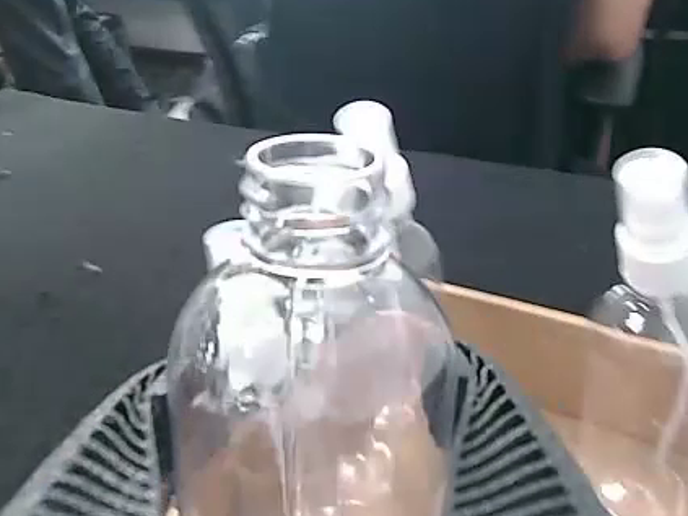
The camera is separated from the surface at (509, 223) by 0.426m.
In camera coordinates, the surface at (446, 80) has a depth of 0.711m.
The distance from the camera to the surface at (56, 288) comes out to 0.438m.
